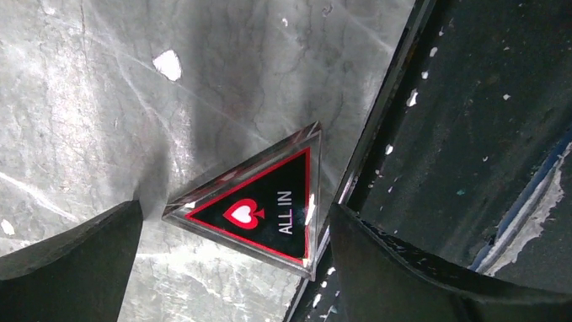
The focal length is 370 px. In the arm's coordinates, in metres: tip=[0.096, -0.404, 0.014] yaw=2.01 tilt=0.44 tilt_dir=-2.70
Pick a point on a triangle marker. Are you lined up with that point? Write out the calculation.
Triangle marker: pixel (250, 211)
Where the gripper would land: (233, 210)
Offset right in the image ≈ 0.007 m
Offset up in the image ≈ 0.002 m
Image right, in the arm's axes = (cos(yaw), sin(yaw)) = (cos(2.01), sin(2.01)) = (-0.425, 0.905)
Image up, in the arm's axes = (-sin(yaw), cos(yaw)) = (-0.905, -0.425)
Move = offset right · image right + offset up · image up = 0.007 · (-0.425, 0.905) + 0.002 · (-0.905, -0.425) = (-0.005, 0.005) m
New position = tip + move = (0.096, -0.404) + (-0.005, 0.005) = (0.091, -0.399) m
Length of the move = √((-0.005)² + 0.005²) = 0.007 m
Lined up (within 0.02 m)? 0.007 < 0.02, so yes
